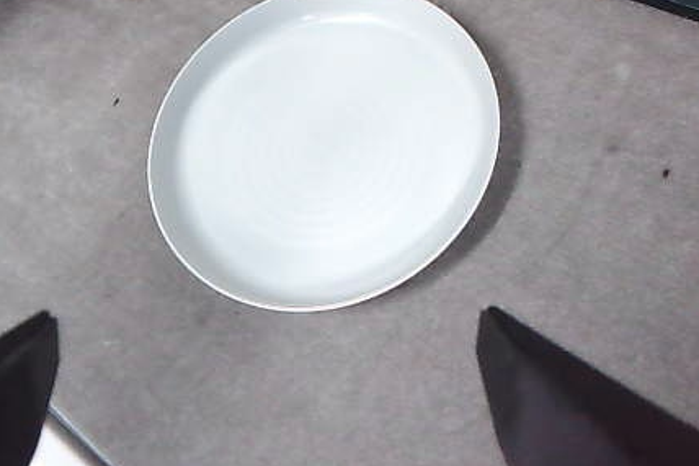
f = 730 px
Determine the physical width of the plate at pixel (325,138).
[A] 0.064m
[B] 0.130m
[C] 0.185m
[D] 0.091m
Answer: C
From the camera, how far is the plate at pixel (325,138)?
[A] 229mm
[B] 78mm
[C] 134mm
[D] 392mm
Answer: D
